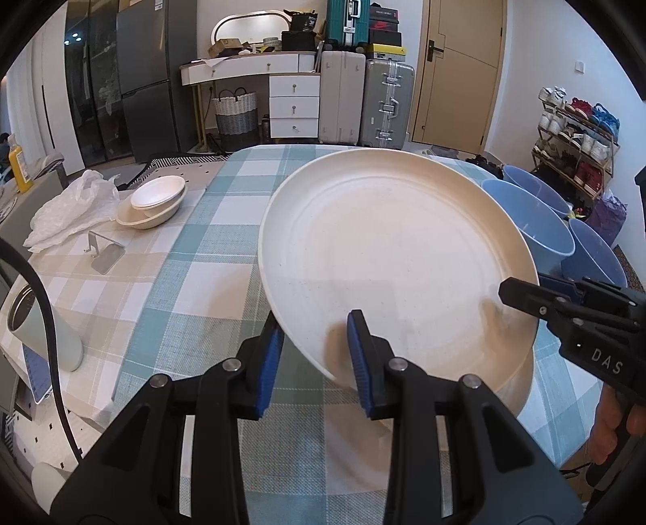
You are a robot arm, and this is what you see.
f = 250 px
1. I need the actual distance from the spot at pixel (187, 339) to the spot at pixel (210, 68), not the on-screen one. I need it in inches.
Approximately 91.3in.
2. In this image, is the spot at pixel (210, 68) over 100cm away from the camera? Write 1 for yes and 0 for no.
1
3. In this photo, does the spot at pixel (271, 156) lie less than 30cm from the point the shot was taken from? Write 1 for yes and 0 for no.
0
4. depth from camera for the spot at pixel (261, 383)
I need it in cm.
The camera is 7.8cm from the spot at pixel (261, 383).
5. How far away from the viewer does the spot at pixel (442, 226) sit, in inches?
Estimated at 8.5in.
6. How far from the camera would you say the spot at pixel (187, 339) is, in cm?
About 25.2cm from the camera.
